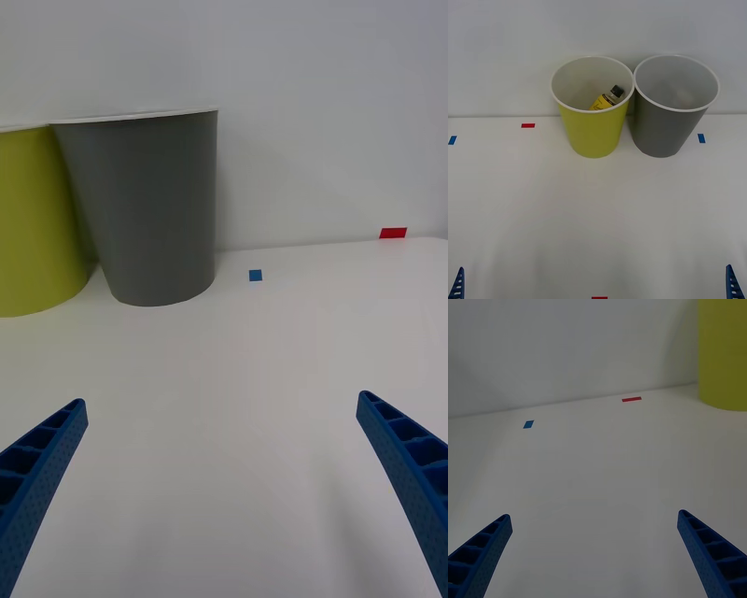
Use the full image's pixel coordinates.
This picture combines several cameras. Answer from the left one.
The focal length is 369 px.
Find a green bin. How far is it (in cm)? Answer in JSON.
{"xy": [32, 224], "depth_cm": 45.1}
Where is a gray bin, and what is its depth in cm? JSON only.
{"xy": [155, 215], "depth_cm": 42.3}
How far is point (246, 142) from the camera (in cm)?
55.4
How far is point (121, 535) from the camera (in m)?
0.23
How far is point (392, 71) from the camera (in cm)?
50.3
